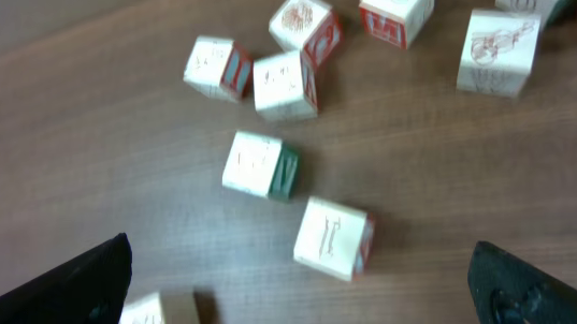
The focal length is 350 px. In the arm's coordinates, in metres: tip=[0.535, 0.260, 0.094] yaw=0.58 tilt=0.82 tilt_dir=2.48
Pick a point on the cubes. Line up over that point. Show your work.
Cubes: at (331, 238)
Where the gripper would land: (352, 255)
Error right in the image ≈ -0.010 m
Error up in the image ≈ 0.008 m
Image right, in the arm's axes = (cos(yaw), sin(yaw)) = (cos(0.58), sin(0.58)) = (0.836, 0.548)
Image up, in the arm's axes = (-sin(yaw), cos(yaw)) = (-0.548, 0.836)
Move = error right * image right + error up * image up = -0.010 * (0.836, 0.548) + 0.008 * (-0.548, 0.836) = (-0.013, 0.001) m
Goal = tip + move = (0.535, 0.260) + (-0.013, 0.001) = (0.522, 0.261) m
Distance to move = sqrt((-0.013)^2 + 0.001^2) = 0.013 m
Lined up before the move (within 0.02 m)? 0.013 < 0.02, so yes
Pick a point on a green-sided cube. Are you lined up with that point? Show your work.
Green-sided cube: at (259, 165)
Where the gripper would land: (352, 255)
Error right in the image ≈ -0.050 m
Error up in the image ≈ 0.046 m
Image right, in the arm's axes = (cos(yaw), sin(yaw)) = (cos(0.58), sin(0.58)) = (0.836, 0.548)
Image up, in the arm's axes = (-sin(yaw), cos(yaw)) = (-0.548, 0.836)
Move = error right * image right + error up * image up = -0.050 * (0.836, 0.548) + 0.046 * (-0.548, 0.836) = (-0.067, 0.011) m
Goal = tip + move = (0.535, 0.260) + (-0.067, 0.011) = (0.468, 0.271) m
Distance to move = sqrt((-0.067)^2 + 0.011^2) = 0.068 m
Lined up (within 0.02 m)? 0.068 >= 0.02, so no
